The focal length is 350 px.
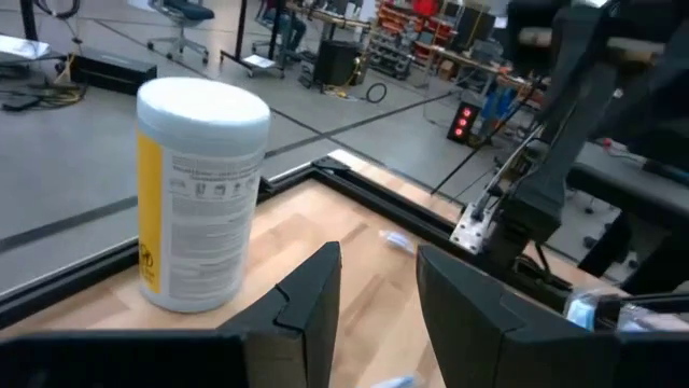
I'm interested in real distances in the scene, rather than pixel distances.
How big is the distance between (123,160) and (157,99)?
2099 mm

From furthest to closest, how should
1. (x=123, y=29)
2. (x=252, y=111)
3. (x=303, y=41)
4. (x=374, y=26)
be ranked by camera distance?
(x=374, y=26) > (x=303, y=41) > (x=123, y=29) > (x=252, y=111)

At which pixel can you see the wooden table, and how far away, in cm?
(366, 268), 49.5 cm

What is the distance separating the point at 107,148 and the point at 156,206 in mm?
2211

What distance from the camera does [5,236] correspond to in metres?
1.375

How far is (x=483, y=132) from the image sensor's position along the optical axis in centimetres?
398.0

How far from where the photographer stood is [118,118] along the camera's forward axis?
2.409 m

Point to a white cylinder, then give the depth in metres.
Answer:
[201,194], 0.284 metres

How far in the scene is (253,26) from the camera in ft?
15.824

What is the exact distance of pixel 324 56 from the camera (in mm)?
4170

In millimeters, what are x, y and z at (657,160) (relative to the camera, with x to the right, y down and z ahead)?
(799, -96, 890)

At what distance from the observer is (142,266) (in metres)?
0.340

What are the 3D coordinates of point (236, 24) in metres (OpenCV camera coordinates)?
(-1.556, -2.415, 4.844)

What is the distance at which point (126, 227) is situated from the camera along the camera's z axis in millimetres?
1581

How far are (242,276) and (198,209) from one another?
6.11 inches

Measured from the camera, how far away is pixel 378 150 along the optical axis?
3173 millimetres

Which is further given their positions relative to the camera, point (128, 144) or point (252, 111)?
point (128, 144)

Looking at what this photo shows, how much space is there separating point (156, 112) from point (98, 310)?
0.212 m

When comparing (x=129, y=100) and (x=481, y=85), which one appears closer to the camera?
(x=129, y=100)
